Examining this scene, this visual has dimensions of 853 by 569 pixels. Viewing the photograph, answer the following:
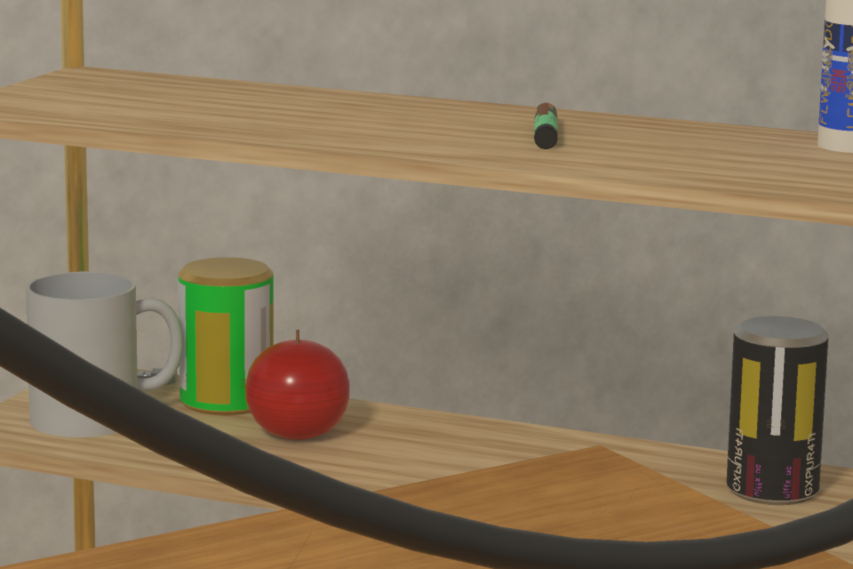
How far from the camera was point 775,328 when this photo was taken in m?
1.689

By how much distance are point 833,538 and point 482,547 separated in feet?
0.401

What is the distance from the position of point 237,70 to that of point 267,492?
2.517 metres

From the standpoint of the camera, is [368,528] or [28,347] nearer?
[28,347]

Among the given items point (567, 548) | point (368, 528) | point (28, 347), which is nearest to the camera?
point (28, 347)

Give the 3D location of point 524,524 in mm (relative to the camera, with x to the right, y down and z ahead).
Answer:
(47, 115, 1159)

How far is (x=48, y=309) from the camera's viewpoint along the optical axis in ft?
5.891

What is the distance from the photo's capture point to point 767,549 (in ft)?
2.096

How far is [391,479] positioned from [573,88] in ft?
5.101

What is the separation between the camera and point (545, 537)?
1.950 feet

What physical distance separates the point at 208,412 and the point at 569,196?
43.3 cm

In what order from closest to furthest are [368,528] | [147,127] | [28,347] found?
[28,347] → [368,528] → [147,127]

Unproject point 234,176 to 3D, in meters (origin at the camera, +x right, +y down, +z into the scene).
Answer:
(-0.245, -0.137, 3.061)

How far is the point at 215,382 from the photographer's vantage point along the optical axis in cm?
186.2

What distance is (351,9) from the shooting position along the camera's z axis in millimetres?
3068

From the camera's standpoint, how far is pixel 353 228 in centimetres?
314.5

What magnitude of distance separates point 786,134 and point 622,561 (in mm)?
1137

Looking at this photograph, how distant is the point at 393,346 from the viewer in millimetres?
3210

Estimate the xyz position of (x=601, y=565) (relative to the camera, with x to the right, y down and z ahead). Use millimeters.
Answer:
(44, 71, 604)

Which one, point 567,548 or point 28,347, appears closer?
point 28,347

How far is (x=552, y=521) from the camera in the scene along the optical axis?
116.4 centimetres

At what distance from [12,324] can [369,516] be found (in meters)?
0.106
